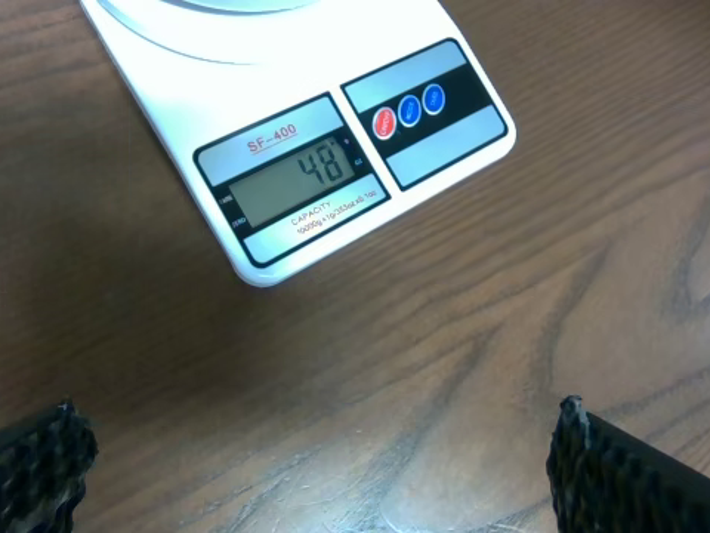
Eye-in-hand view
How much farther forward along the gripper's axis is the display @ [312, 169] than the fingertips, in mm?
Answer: 131 mm.
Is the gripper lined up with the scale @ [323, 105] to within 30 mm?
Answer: No.
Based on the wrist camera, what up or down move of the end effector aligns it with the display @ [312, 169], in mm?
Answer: Up by 20 mm.
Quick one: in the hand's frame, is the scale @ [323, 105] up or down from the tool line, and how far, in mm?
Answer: Up by 43 mm.
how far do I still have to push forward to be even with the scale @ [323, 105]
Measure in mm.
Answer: 149 mm.
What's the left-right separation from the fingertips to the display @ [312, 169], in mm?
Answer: Left by 5 mm.
